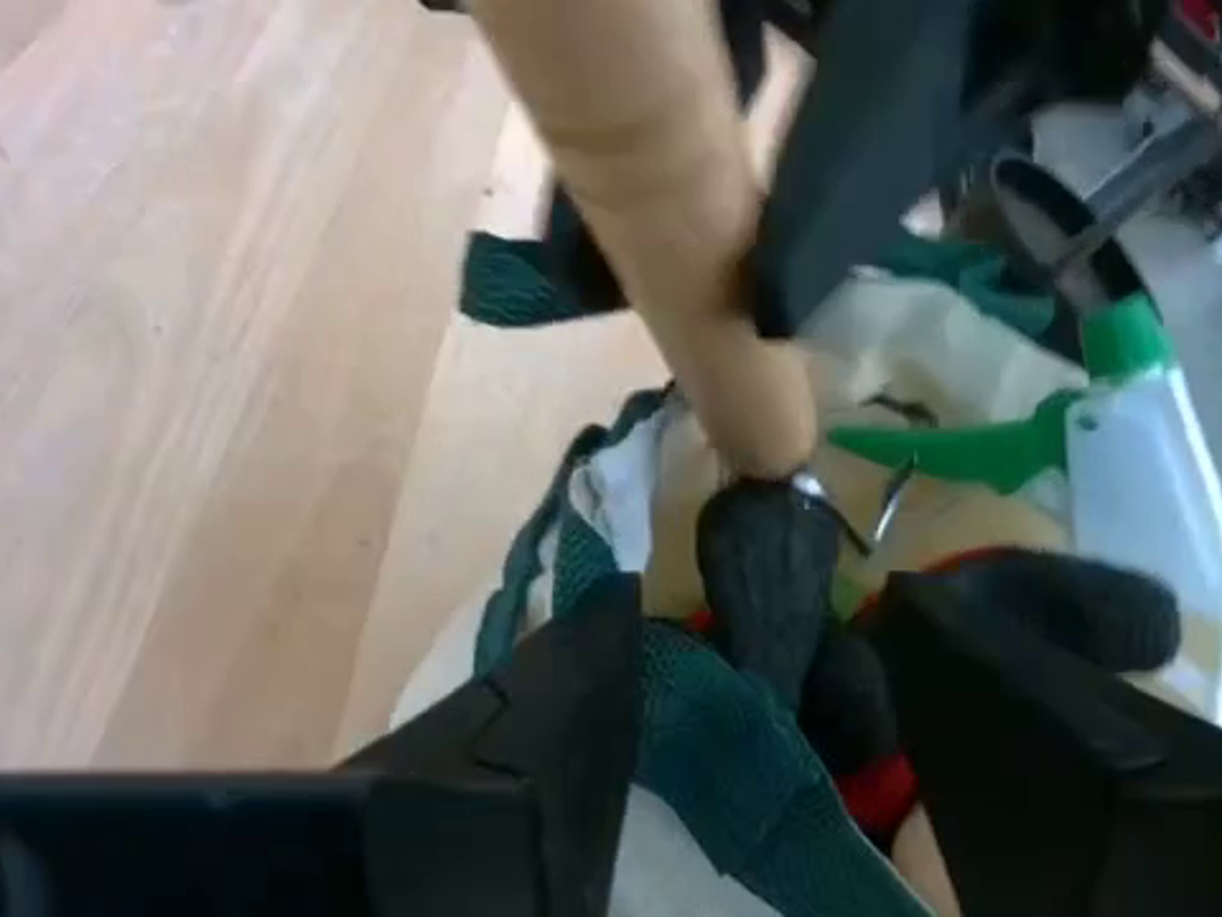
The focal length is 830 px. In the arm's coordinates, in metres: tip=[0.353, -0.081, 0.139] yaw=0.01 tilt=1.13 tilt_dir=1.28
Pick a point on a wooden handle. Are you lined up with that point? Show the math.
Wooden handle: at (614, 67)
Going straight down, the gripper lands at: (757, 607)
Offset right in the image ≈ -0.050 m
Offset up in the image ≈ 0.005 m
Image right, in the arm's axes = (cos(yaw), sin(yaw)) = (cos(0.01), sin(0.01)) = (1.000, 0.010)
Image up, in the arm's axes = (-sin(yaw), cos(yaw)) = (-0.010, 1.000)
Move = offset right * image right + offset up * image up = -0.050 * (1.000, 0.010) + 0.005 * (-0.010, 1.000) = (-0.050, 0.005) m
Target = tip + move = (0.353, -0.081) + (-0.050, 0.005) = (0.303, -0.076) m
Length of the move = sqrt((-0.050)^2 + 0.005^2) = 0.050 m
Lined up (within 0.02 m)? 0.050 >= 0.02, so no
